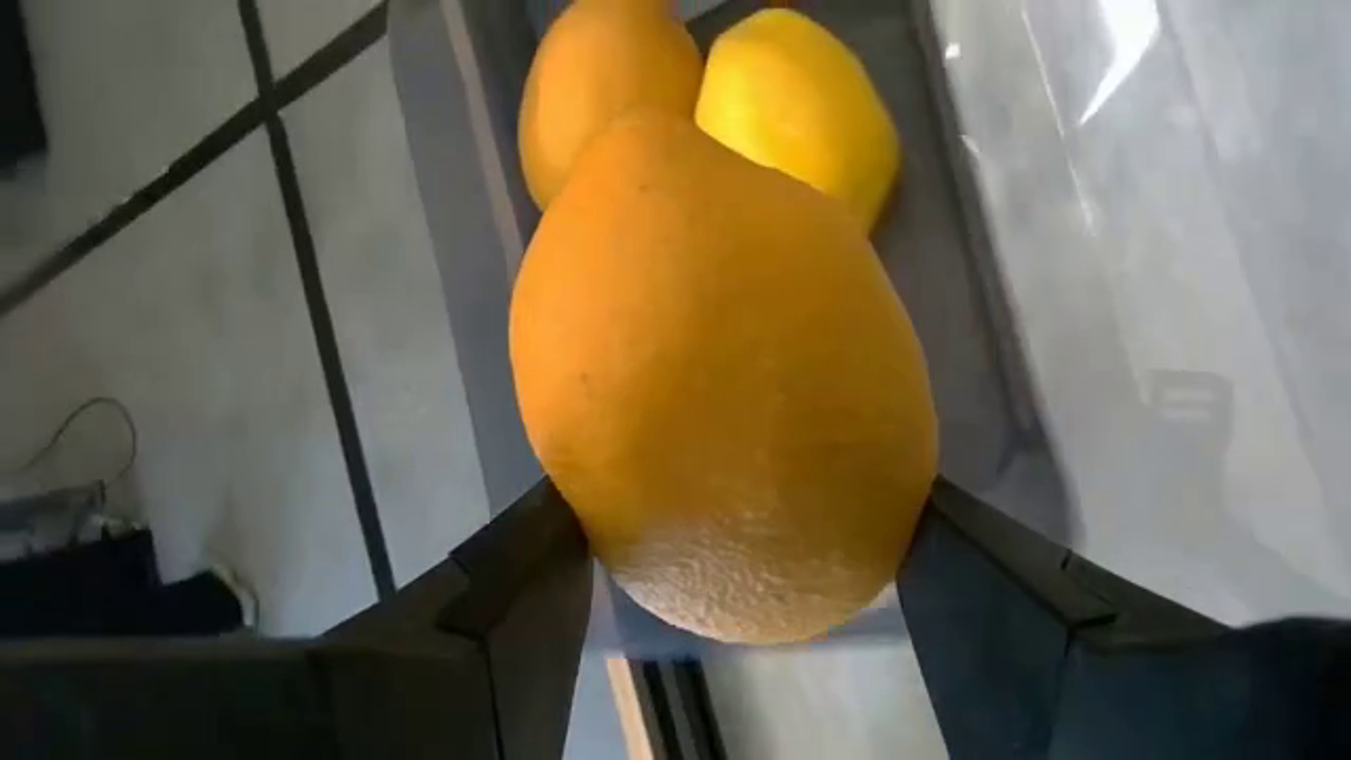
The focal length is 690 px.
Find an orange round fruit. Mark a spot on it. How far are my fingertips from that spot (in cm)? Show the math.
Where the fingertips would meet: pixel (743, 505), depth ≈ 11.0 cm
Orange round fruit: pixel (718, 381), depth ≈ 7.8 cm
Ahead = object depth - fingertip depth = 7.8 - 11.0 = -3.2 cm
Right of the fingertips ≈ -0.6 cm
Down from the fingertips ≈ -2.0 cm
Distance = √(ahead² + right² + down²) = √((-3.2)² + (-0.6)² + (-2.0)²) = 3.8 cm
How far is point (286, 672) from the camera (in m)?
0.034
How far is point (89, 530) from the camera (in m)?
2.146
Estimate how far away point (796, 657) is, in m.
0.231
